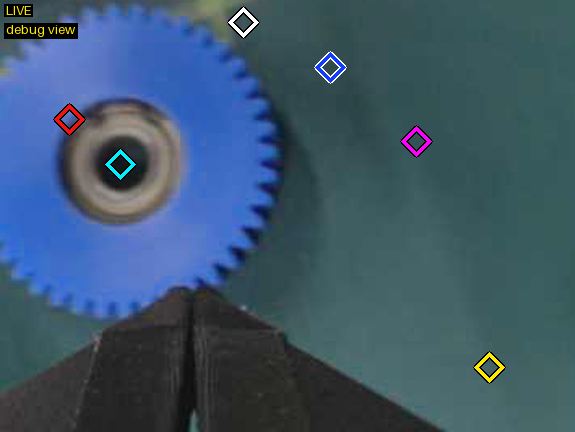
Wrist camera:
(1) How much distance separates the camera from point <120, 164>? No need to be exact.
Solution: about 291 mm
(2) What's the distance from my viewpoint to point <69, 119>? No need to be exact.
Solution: about 283 mm
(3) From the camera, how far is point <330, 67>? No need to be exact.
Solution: about 301 mm
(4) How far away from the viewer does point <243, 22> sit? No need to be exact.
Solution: about 303 mm
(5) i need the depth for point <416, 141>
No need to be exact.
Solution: about 298 mm
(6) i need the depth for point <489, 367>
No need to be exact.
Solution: about 291 mm
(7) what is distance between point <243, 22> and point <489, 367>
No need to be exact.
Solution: about 117 mm
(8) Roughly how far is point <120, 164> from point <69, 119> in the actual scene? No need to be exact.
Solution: about 19 mm
